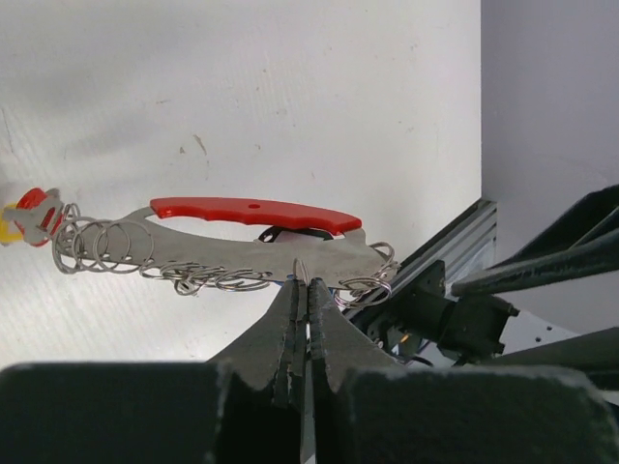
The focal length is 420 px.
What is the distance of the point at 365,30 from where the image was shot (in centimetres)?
43.1

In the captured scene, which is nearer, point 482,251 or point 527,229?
point 527,229

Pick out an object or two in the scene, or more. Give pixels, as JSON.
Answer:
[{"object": "thick red band", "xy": [256, 211]}, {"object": "keyring", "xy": [226, 253]}]

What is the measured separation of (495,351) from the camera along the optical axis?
0.483 m

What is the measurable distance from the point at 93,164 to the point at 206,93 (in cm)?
10.0

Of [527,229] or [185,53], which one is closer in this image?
[185,53]

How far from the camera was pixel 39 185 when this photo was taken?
0.835 ft

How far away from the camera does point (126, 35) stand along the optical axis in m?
0.274

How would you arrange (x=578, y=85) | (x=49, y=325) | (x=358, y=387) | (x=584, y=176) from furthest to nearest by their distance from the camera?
1. (x=584, y=176)
2. (x=578, y=85)
3. (x=49, y=325)
4. (x=358, y=387)

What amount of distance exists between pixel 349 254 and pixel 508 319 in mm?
416

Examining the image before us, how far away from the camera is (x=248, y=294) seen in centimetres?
38.7

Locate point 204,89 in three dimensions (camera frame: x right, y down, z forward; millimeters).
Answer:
(-79, -108, 319)

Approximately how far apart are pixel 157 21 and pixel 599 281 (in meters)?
0.695

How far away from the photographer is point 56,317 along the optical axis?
0.275 meters

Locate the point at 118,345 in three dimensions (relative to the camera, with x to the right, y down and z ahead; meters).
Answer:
(-0.141, 0.084, 0.308)

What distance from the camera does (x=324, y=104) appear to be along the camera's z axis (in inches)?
16.16

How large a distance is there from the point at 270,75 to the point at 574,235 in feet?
0.910

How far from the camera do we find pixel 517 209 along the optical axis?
2.208ft
